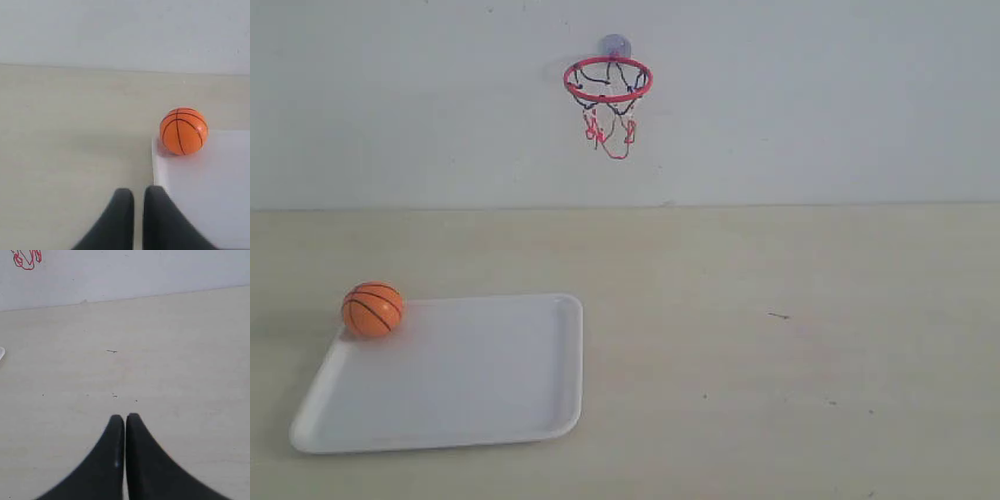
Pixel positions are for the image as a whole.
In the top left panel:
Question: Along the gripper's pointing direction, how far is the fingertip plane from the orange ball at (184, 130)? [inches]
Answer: About 11.6in, forward only.

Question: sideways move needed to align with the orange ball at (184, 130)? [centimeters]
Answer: My estimate is 5.2cm right.

